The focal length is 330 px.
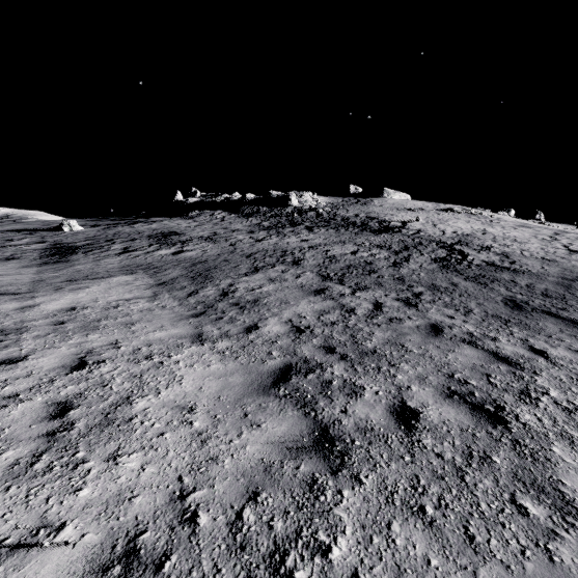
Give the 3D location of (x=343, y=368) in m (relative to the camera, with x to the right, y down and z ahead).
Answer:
(0.91, 1.30, 5.49)

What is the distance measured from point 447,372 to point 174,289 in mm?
9029

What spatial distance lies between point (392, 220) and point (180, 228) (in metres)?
20.8

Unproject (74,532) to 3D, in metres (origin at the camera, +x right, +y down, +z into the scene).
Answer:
(-1.56, 1.77, 2.55)

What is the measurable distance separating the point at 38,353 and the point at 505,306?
36.6 ft

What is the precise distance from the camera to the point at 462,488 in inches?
119

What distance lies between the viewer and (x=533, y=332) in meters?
7.72

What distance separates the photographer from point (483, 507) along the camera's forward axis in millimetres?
2813

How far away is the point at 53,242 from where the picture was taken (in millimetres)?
23238

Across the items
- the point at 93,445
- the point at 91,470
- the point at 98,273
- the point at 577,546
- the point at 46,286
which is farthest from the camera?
the point at 98,273

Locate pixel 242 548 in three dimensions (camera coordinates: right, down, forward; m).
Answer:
(-0.33, 1.85, 2.48)

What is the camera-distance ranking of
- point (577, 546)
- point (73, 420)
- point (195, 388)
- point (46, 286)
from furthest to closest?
point (46, 286) → point (195, 388) → point (73, 420) → point (577, 546)

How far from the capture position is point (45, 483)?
2983 millimetres

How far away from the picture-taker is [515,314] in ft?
29.1

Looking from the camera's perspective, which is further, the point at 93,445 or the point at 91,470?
the point at 93,445

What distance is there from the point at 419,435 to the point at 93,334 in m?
6.14

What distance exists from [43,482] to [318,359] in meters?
3.91

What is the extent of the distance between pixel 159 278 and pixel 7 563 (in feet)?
37.3

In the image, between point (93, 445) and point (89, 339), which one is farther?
point (89, 339)

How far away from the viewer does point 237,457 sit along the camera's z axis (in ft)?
11.2

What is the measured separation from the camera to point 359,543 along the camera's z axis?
2.51m

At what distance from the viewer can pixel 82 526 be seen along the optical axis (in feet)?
8.54
